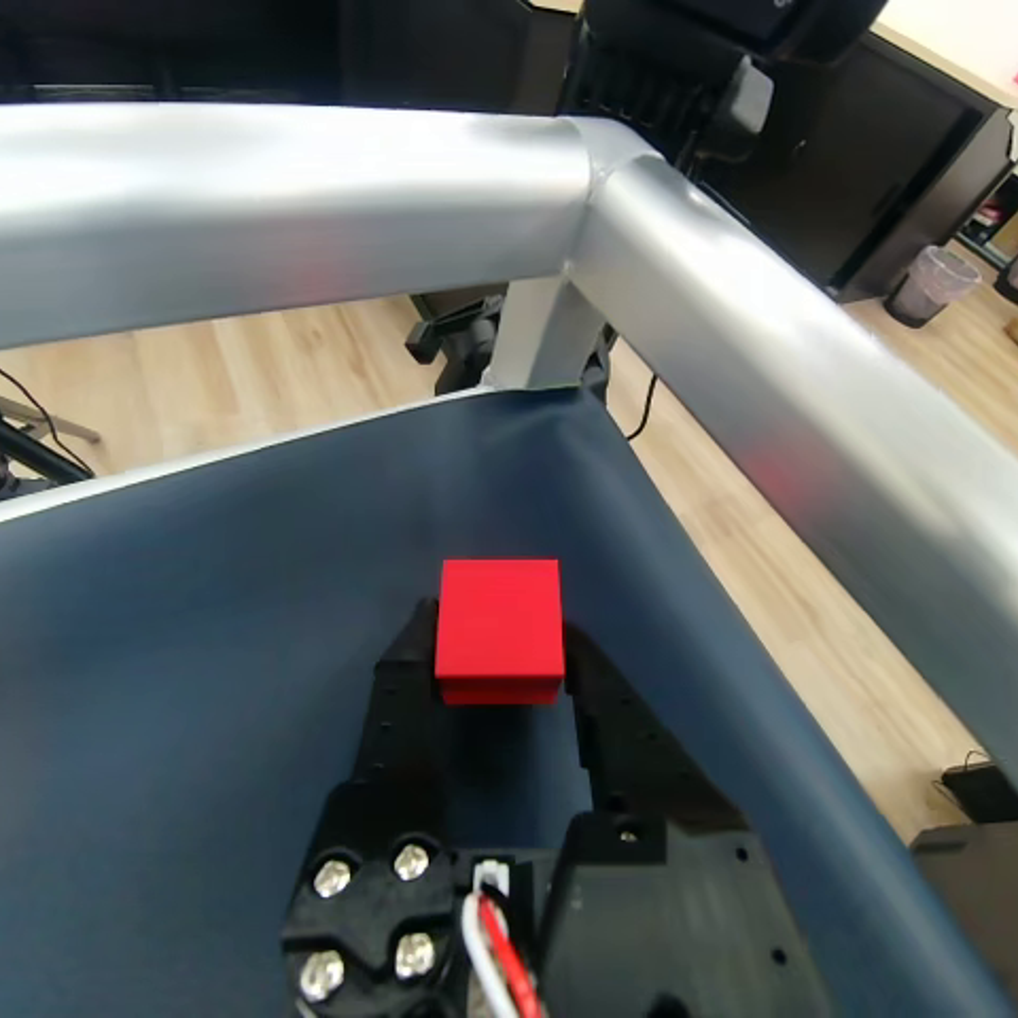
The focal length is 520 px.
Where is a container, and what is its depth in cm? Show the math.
Position in the image: (940, 276)
Opposite edges: (910, 268), (946, 304)
Apparent size = √((946 - 910)² + (304 - 268)²) = 51 px
Physical size ≈ 22.3 cm
Distance from the camera = focal length · physical size / apparent size = 520 · 22.3 / 51 = 227.4 cm
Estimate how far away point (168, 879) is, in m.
0.108
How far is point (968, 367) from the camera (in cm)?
227.5
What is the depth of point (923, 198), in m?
1.992
